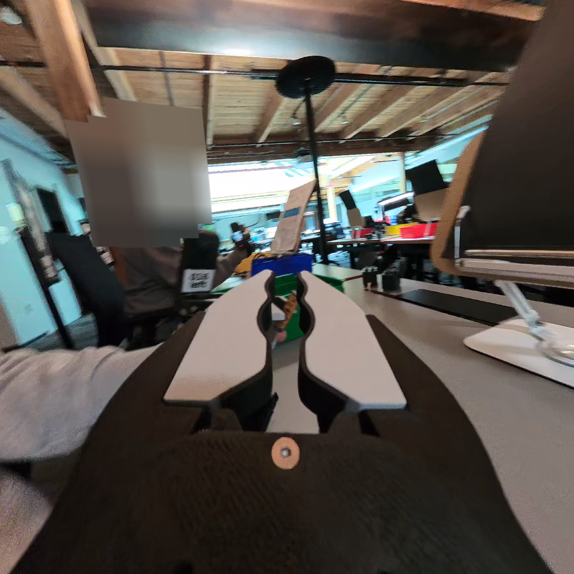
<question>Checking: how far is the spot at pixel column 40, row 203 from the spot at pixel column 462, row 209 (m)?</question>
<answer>5.99 m</answer>
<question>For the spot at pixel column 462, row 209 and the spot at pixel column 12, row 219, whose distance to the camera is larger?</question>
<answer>The spot at pixel column 12, row 219</answer>
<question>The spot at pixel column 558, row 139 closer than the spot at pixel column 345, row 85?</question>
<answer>Yes</answer>
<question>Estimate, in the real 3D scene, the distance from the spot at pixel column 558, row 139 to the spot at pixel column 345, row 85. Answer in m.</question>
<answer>5.39 m</answer>
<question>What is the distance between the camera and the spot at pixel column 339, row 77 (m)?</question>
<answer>3.59 m</answer>
